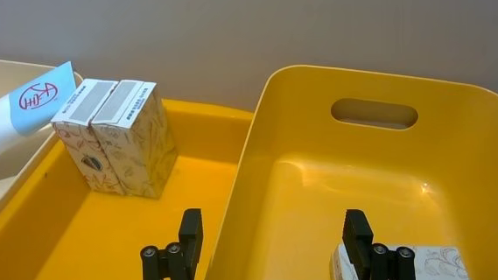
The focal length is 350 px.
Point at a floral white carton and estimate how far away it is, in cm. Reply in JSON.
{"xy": [131, 129], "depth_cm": 27.5}
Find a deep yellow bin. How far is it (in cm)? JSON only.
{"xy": [445, 179], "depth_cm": 34.5}
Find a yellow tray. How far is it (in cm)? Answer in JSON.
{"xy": [57, 273], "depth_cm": 29.5}
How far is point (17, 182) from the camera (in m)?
0.269
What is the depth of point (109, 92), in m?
0.303
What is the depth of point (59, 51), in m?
0.367
